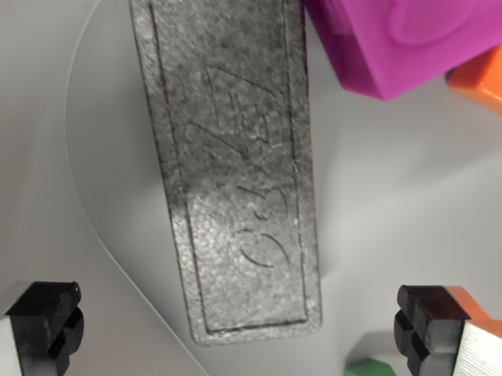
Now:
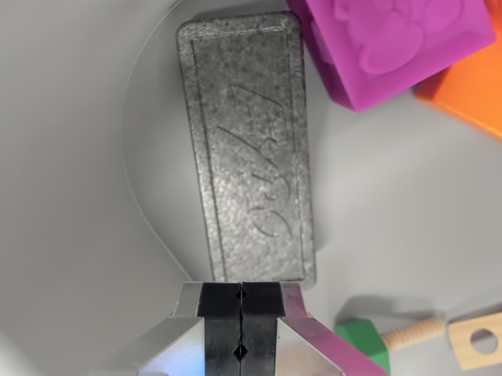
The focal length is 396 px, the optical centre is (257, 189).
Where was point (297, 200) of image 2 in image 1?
[297, 221]
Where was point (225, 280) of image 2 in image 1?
[204, 321]
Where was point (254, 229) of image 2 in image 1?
[241, 258]
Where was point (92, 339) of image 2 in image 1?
out of view
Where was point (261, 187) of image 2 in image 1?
[249, 203]
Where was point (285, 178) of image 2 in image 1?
[280, 191]
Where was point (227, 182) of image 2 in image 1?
[203, 196]
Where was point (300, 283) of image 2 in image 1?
[301, 324]
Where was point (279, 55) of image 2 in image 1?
[271, 24]
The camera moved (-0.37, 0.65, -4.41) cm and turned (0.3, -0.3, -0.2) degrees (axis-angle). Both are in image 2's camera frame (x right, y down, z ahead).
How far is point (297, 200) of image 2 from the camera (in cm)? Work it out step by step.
Match in image 1: (297, 221)
Lens distortion: small
Without the rotation = (297, 221) rotated by (-0.3, 0.3, 0.2) degrees = (299, 223)
Disparity in y = 223 - 200 = 23 px
Pixels from centre = 223 - 189 = 34 px
Depth = (focal length · move down - pixels from centre · move ahead) / disparity = (396 · 0.65 - 34 · (-4.41)) / 23 = (257.4 - (-149.94)) / 23 = 407.34 / 23 = 17.7 cm
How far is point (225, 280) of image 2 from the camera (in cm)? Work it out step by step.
Match in image 1: (204, 321)
Lens distortion: small
Without the rotation = (204, 321) rotated by (-0.3, 0.3, 0.2) degrees = (206, 323)
Disparity in y = 323 - 280 = 43 px
Pixels from centre = 323 - 189 = 134 px
Depth = (focal length · move down - pixels from centre · move ahead) / disparity = (396 · 0.65 - 134 · (-4.41)) / 43 = (257.4 - (-590.94)) / 43 = 848.34 / 43 = 19.7 cm
